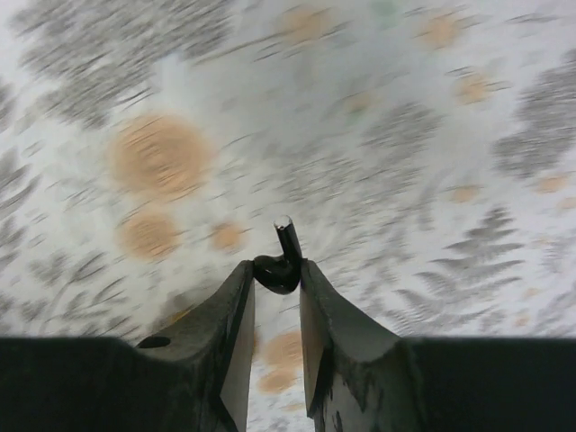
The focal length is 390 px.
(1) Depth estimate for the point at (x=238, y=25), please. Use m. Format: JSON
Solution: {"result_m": 0.140}
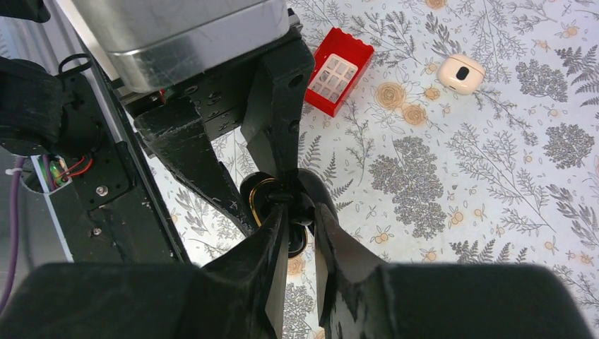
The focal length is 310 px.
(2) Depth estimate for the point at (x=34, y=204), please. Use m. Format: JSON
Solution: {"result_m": 0.417}
